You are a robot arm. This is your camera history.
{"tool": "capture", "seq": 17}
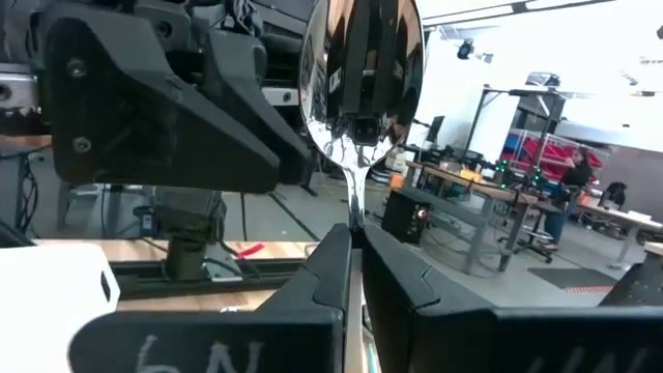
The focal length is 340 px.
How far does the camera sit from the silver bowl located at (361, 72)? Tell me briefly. The depth is 0.10 m.
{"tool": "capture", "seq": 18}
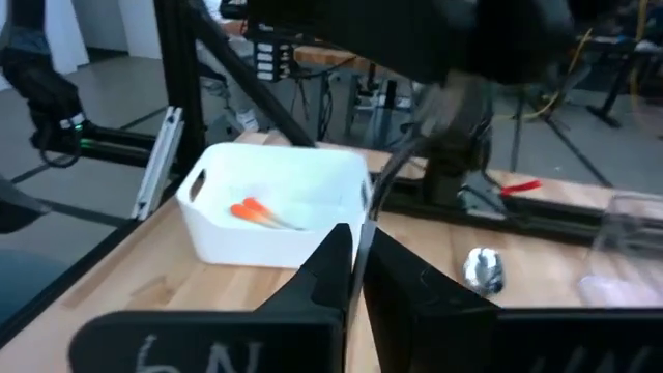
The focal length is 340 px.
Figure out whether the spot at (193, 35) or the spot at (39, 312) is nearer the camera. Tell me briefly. The spot at (39, 312).
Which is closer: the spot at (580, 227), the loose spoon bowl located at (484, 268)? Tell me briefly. The loose spoon bowl located at (484, 268) sits closer.
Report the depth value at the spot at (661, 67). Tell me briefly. Approximately 3.88 m.
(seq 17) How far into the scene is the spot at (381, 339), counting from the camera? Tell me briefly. The depth is 0.08 m.
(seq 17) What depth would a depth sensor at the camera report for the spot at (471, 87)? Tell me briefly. 4.83 m.
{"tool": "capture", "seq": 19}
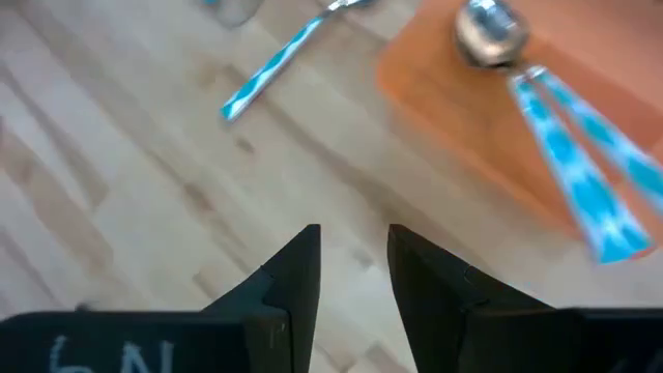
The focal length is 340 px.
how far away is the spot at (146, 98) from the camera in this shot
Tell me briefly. Roughly 0.34 m.
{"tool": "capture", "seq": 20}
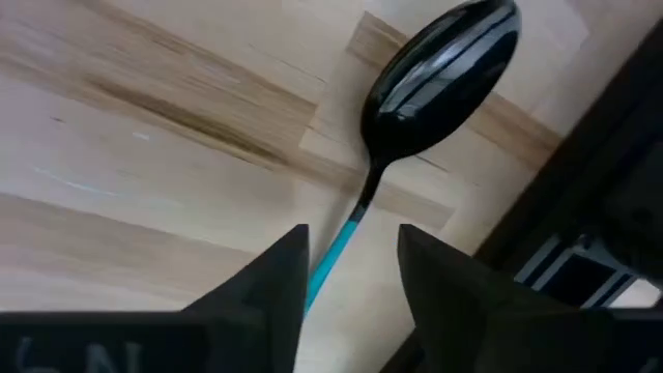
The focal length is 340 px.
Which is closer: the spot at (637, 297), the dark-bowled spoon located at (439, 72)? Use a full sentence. The dark-bowled spoon located at (439, 72) is closer to the camera.
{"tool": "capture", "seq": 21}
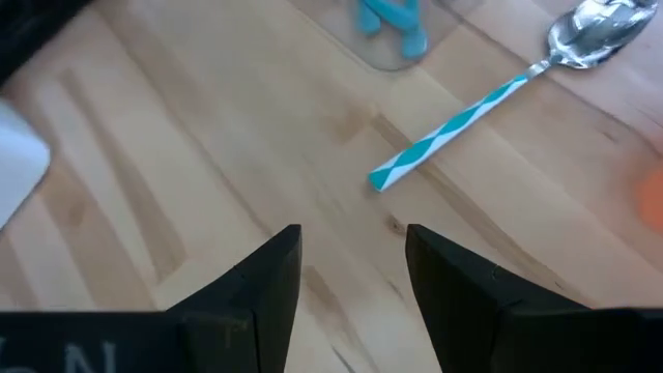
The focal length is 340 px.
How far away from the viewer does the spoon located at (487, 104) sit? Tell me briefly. That's 0.22 m.
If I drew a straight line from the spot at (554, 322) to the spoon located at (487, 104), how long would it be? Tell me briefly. Close to 0.19 m.
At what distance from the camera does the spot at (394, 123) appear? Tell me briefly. Somewhere near 0.24 m.
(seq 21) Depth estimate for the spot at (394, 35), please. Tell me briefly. 0.25 m.
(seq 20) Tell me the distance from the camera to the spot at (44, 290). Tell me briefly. About 0.11 m.
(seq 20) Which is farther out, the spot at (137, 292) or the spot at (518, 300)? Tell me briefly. It's the spot at (137, 292).
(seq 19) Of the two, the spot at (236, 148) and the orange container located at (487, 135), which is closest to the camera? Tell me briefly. Closer: the orange container located at (487, 135)
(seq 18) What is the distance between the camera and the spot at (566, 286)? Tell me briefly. Depth: 0.37 m.
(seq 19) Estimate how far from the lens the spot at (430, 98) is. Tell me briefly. Depth: 0.27 m.
